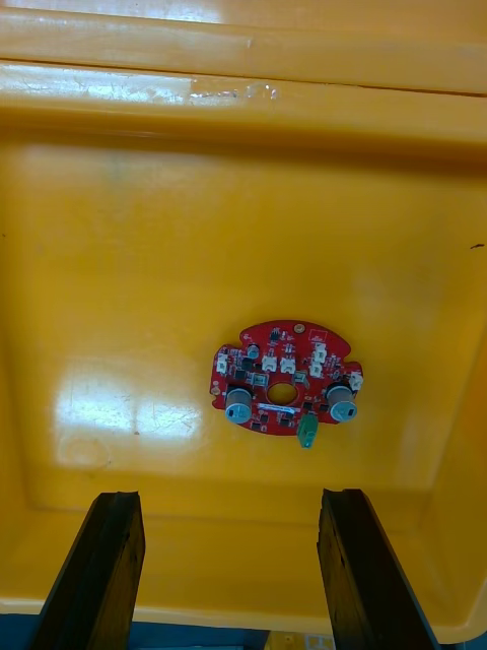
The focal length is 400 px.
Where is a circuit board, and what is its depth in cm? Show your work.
Position in the image: (311, 360)
Endpoints: (211, 377), (362, 377)
Span in pixels = 362 - 211 = 151 px
Actual span ≈ 9.2 cm
Depth = focal length · actual span / span in pixels = 400 · 9.2 / 151 = 24.4 cm
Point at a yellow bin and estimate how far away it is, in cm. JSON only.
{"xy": [144, 193], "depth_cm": 21.4}
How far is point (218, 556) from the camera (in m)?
0.282
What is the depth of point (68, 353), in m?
0.252
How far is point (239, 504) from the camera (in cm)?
29.7
